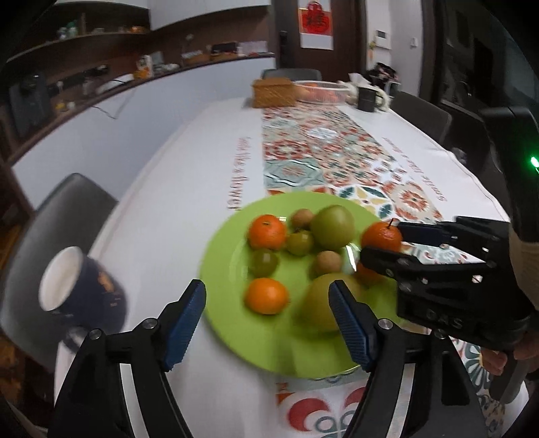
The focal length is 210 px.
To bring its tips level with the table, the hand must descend 7.4 centimetres.
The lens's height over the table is 19.3 centimetres.
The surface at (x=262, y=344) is 1.7 centimetres above the table.
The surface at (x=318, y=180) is 0.0 centimetres above the table.
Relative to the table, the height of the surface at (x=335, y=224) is 4.7 centimetres.
